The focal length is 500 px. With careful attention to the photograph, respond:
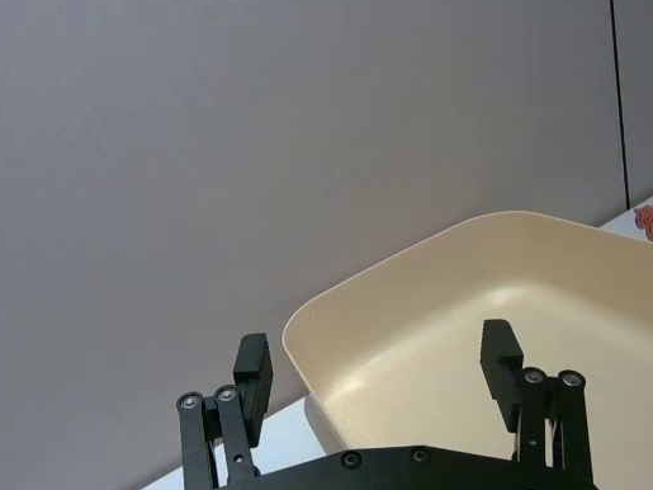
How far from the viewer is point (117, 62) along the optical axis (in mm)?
304

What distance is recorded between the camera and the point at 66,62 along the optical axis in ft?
0.965

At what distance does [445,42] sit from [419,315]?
231 millimetres

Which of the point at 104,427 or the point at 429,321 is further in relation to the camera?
the point at 429,321

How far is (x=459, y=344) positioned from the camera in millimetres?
420

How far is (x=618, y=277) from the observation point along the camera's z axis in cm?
35.9

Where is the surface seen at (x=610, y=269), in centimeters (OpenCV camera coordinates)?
(21.3, 1.9, 36.3)

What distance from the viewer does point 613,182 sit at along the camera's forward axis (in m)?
0.520

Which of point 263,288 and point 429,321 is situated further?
point 429,321

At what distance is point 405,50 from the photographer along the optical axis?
1.243ft

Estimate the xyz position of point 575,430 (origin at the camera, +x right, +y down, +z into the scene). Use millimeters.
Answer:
(71, 53, 138)

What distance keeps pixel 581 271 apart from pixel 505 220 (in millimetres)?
76

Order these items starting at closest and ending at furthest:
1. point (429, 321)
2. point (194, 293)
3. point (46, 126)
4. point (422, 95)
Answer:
point (46, 126)
point (194, 293)
point (422, 95)
point (429, 321)

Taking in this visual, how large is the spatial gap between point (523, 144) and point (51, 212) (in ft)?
1.262

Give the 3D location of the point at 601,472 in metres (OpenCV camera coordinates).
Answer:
(0.161, 0.133, 0.283)

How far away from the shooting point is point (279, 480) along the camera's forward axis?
120mm

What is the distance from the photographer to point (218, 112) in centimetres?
33.6

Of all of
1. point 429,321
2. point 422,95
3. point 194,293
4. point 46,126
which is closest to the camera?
point 46,126

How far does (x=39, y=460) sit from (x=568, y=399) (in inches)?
13.98

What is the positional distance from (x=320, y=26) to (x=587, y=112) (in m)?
0.291

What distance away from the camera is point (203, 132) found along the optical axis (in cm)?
33.6

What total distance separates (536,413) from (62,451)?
34.0 centimetres

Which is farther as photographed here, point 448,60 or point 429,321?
point 429,321
